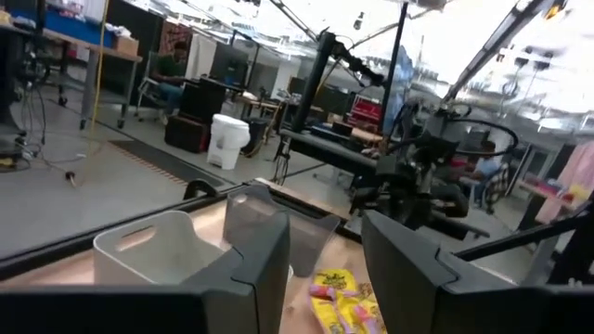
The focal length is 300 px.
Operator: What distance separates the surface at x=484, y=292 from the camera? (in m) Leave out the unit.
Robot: 0.047
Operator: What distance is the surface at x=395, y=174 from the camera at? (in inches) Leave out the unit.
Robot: 18.6
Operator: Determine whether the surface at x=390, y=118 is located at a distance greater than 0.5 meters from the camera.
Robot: Yes.
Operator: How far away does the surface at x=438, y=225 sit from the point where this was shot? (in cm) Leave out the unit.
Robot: 98.0
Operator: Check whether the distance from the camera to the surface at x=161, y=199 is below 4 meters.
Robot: Yes.
